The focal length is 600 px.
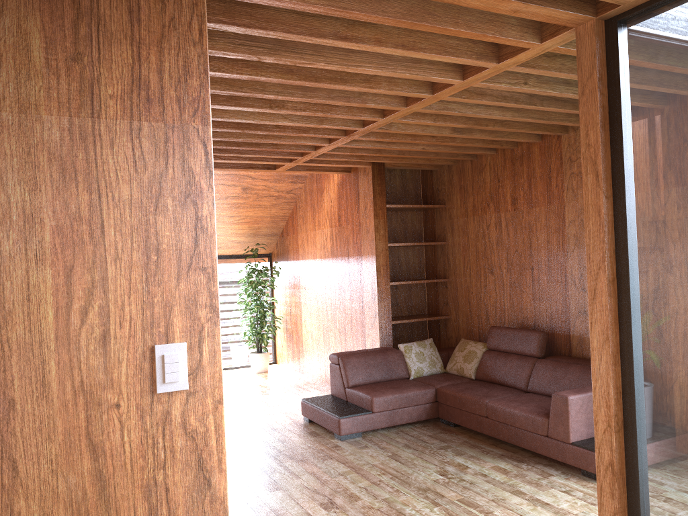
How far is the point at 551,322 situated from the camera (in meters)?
4.87

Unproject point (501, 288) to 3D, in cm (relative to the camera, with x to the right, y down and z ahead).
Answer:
(134, 25, 539)

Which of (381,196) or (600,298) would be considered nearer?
(600,298)

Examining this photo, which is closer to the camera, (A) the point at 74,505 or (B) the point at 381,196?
(A) the point at 74,505

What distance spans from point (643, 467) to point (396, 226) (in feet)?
13.8

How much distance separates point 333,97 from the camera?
341 cm

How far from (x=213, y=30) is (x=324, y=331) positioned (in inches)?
185

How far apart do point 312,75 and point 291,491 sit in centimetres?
241

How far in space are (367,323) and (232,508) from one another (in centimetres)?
278

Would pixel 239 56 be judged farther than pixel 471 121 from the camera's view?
No

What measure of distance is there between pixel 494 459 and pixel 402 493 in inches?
32.6

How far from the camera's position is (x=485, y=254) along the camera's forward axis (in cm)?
557

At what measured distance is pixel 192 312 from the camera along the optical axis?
5.26 feet

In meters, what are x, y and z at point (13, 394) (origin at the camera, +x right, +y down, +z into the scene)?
(-0.81, 0.32, 1.41)

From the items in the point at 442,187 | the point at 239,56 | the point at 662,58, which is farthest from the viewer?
the point at 442,187

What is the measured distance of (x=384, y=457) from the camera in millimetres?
4146

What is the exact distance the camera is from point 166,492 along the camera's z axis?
156 centimetres

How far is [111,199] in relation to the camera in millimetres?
1518

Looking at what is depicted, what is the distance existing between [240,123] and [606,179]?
249 centimetres

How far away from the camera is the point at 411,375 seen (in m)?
5.34

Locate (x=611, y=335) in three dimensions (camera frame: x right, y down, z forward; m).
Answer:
(1.03, 0.30, 2.38)

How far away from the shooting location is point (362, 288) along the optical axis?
598 cm

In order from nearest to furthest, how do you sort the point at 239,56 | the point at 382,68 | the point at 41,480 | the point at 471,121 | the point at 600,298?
1. the point at 41,480
2. the point at 600,298
3. the point at 239,56
4. the point at 382,68
5. the point at 471,121
